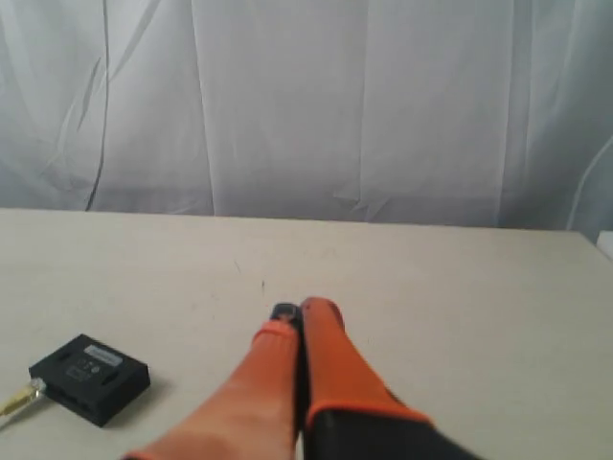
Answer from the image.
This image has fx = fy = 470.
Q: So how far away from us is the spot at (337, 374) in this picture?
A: 8 cm
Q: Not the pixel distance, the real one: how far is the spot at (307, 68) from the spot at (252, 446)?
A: 67 cm
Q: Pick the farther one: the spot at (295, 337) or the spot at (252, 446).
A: the spot at (295, 337)
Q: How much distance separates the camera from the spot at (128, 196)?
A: 82 cm
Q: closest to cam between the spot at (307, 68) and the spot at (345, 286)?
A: the spot at (345, 286)
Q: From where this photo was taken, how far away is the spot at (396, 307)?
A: 52 cm
